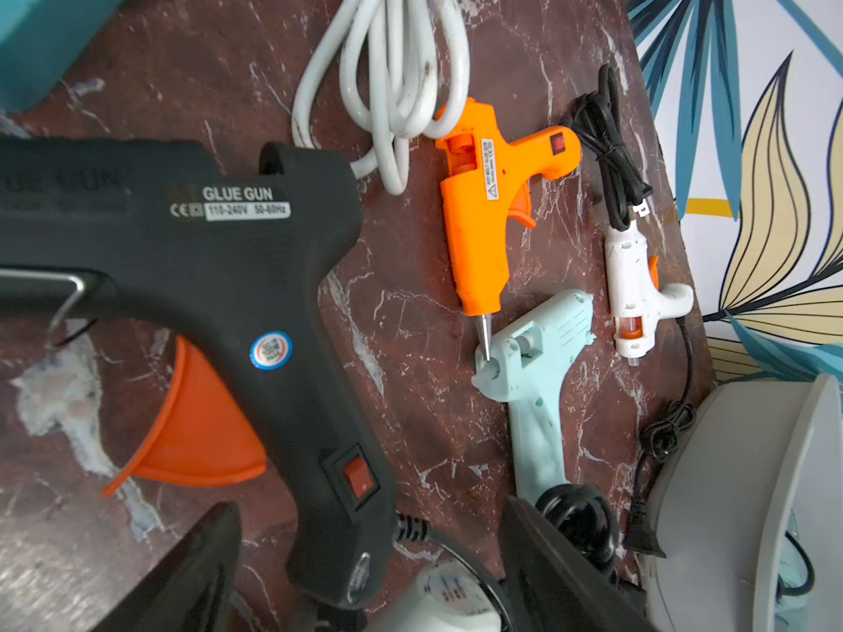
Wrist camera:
sideways alignment to the black glue gun located at (10, 227) (mm): left: 80
depth of the black glue gun located at (10, 227) (mm): 79
tool tip to the small mint glue gun located at (537, 347) (mm): 153
Own-frame vertical end effector shift toward the black glue gun located at (10, 227): up
